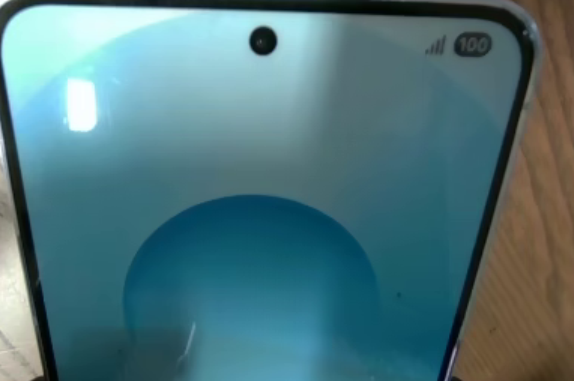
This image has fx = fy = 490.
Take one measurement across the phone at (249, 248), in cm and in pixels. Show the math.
True size ~ 7.0 cm
Edge pixels: (20, 242), (481, 255)
Size in pixels = sqrt((481 - 20)**2 + (255 - 242)**2) = 461 px
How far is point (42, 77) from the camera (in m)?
0.063
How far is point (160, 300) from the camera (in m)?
0.077
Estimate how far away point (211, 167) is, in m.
0.068
